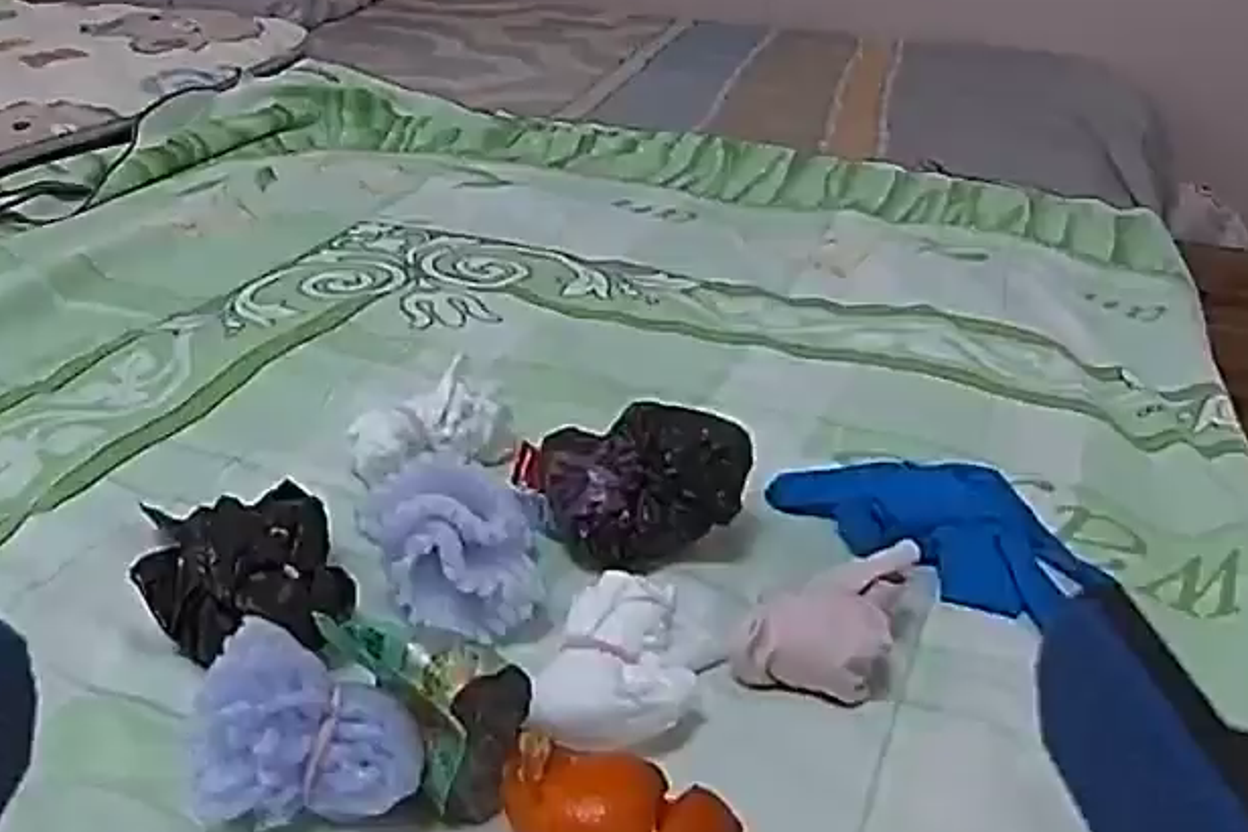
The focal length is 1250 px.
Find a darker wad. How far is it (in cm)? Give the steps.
Location: (644, 483)
Endpoints: (618, 416), (669, 562)
Apparent size = sqrt((669 - 618)^2 + (562 - 416)^2) = 155 px
Physical size: about 6.4 cm
Distance = focal length * physical size / apparent size = 1250 * 6.4 / 155 = 51.6 cm
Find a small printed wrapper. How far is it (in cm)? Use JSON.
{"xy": [457, 719], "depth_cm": 34.6}
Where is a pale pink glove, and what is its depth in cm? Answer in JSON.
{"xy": [826, 615], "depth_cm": 41.8}
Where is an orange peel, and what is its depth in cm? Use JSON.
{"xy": [624, 818], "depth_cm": 32.8}
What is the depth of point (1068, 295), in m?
0.827
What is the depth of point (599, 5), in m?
2.026
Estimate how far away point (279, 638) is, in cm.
34.7
